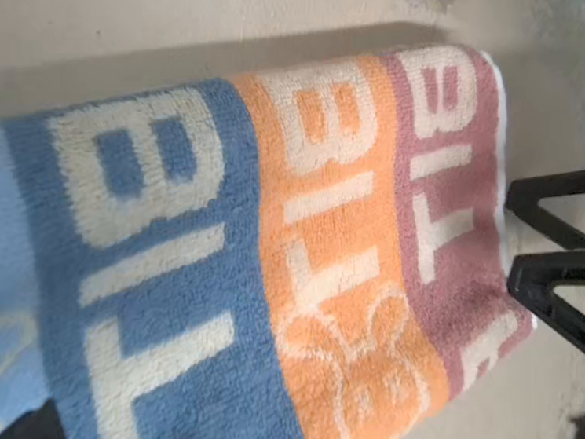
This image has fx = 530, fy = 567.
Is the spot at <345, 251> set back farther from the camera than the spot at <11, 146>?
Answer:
yes
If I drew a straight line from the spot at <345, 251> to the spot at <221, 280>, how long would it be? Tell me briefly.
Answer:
Straight line: 0.048 meters.
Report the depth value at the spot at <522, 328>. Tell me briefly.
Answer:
0.235 meters or so.
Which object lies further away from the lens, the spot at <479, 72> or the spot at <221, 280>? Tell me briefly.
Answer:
The spot at <479, 72> is further away.
